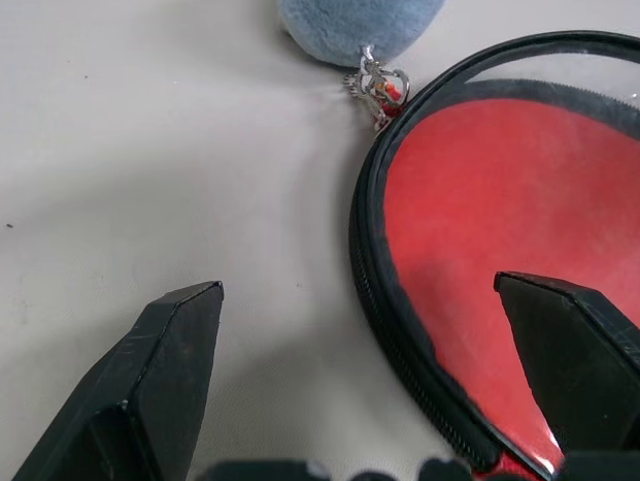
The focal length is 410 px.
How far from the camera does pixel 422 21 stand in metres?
0.17

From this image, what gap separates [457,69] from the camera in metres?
0.17

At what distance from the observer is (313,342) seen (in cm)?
13.4

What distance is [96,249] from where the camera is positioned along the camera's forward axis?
14.0 centimetres

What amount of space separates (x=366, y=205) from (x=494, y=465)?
7.9 cm

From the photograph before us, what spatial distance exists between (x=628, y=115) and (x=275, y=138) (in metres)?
0.17

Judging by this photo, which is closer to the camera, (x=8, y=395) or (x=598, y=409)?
(x=598, y=409)

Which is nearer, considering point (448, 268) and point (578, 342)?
point (578, 342)

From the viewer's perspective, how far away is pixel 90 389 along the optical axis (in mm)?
60

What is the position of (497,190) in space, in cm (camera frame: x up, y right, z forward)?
(1.9, 6.7, 15.3)

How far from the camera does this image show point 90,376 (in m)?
0.06

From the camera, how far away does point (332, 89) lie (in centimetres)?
19.5

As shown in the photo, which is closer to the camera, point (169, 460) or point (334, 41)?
point (169, 460)

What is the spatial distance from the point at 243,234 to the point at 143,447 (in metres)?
0.10

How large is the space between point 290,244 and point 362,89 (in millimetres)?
82

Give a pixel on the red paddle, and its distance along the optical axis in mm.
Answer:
[507,244], 142 mm

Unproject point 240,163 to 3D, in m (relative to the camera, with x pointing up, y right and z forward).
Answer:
(0.032, -0.033, 0.168)

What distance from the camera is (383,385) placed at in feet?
0.43
